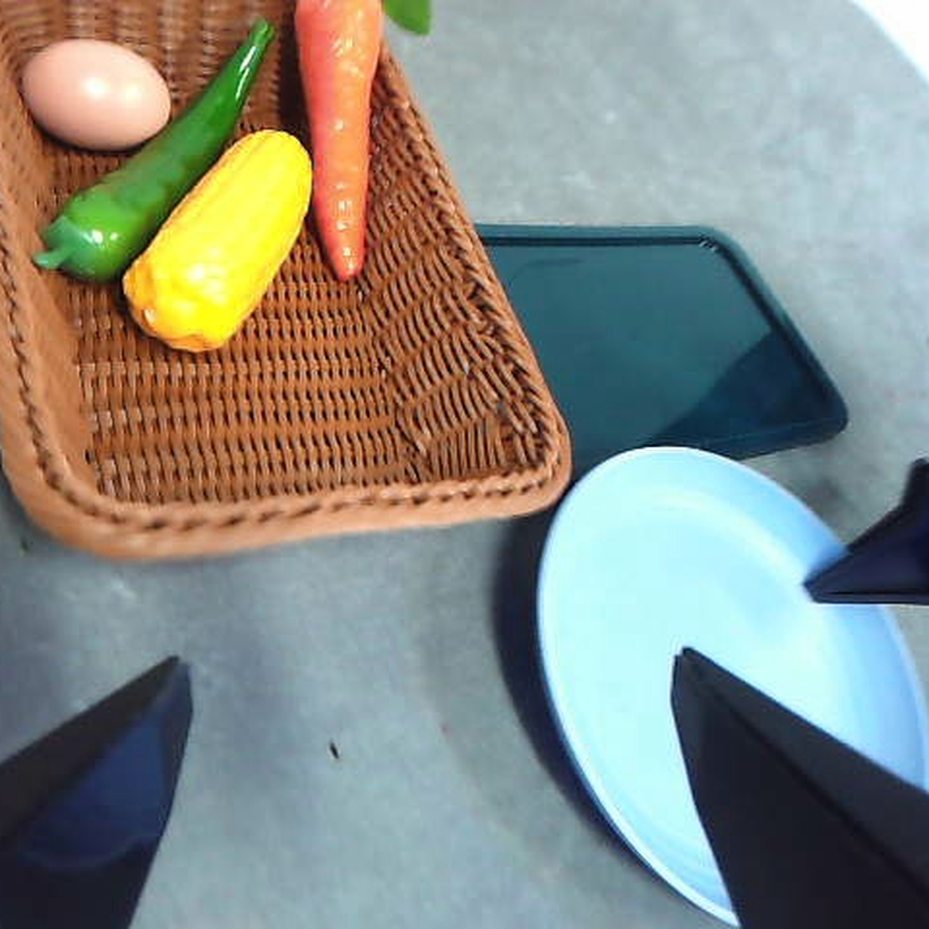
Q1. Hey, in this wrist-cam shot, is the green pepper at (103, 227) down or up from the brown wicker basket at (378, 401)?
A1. up

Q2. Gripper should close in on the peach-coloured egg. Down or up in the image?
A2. up

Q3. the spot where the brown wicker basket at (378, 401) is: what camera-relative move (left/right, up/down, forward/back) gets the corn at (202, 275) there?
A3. right by 5.9 cm; down by 4.0 cm; forward by 6.6 cm

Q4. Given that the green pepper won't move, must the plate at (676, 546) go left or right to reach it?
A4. left

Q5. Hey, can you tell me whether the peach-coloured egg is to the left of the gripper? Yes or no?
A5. yes

